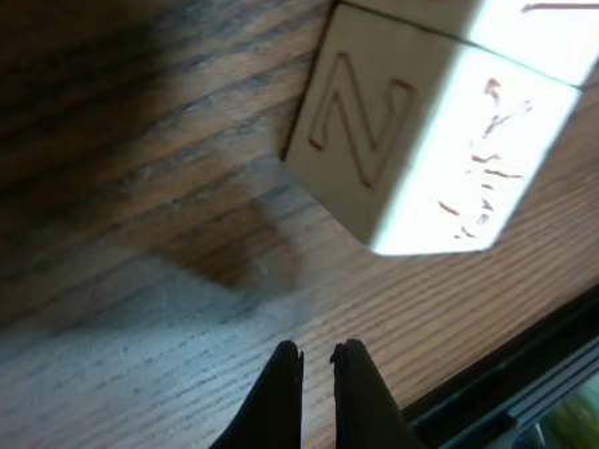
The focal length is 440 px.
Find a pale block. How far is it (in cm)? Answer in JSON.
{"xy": [431, 123], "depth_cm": 5.5}
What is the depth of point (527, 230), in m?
0.149
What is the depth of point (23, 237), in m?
0.065
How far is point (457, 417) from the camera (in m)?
0.177
